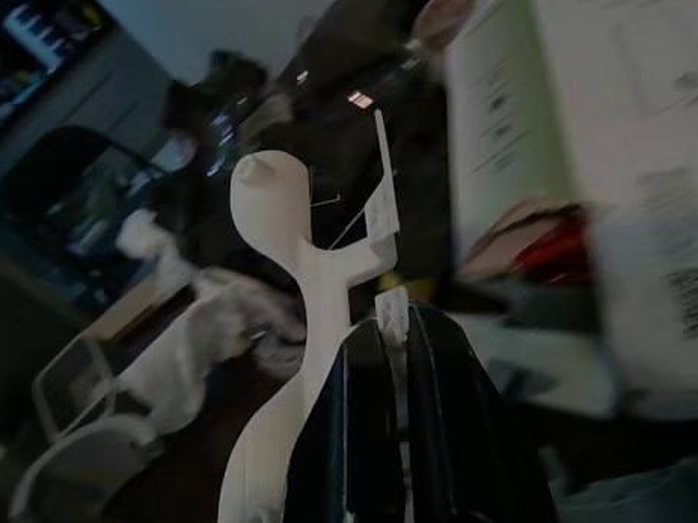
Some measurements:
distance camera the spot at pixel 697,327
12.5 cm
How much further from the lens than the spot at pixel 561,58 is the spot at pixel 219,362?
14.3 cm
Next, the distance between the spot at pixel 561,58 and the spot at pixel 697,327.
11.5 cm
